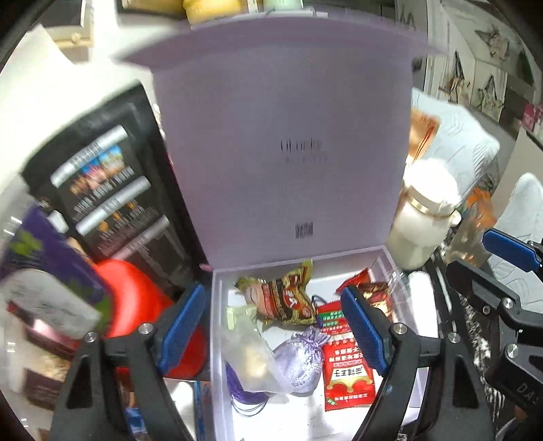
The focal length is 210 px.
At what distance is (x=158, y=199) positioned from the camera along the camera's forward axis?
186mm

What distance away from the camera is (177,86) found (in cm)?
12.1

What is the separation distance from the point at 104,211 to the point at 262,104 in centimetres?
16.3

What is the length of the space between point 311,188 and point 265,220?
0.175 feet

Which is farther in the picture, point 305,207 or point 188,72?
point 305,207

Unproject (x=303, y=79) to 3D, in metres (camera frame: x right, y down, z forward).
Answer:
(0.023, -0.103, 0.127)

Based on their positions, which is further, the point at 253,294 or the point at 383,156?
the point at 253,294

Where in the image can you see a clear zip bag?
[251,356]

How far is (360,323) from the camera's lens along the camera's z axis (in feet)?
0.26

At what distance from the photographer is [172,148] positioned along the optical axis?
14.9 cm

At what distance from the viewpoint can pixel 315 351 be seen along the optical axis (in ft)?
0.58

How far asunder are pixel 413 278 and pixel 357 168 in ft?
0.60

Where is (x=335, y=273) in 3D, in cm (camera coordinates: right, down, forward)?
(8.4, 6.9, 25.9)

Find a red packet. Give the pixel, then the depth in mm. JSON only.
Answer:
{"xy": [345, 366], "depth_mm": 167}

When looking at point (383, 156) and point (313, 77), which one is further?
point (383, 156)

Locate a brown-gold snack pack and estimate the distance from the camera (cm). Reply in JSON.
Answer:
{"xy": [281, 299], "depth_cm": 20.2}

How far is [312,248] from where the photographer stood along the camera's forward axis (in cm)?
22.7

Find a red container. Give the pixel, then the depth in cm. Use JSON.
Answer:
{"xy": [135, 305], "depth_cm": 12.1}

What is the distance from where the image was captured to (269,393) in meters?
0.17

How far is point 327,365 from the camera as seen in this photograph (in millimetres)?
174

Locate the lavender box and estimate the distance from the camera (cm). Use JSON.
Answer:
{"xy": [217, 339], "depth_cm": 20.8}

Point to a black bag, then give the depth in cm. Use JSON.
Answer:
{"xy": [112, 196], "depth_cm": 14.7}

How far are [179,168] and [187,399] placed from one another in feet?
0.76
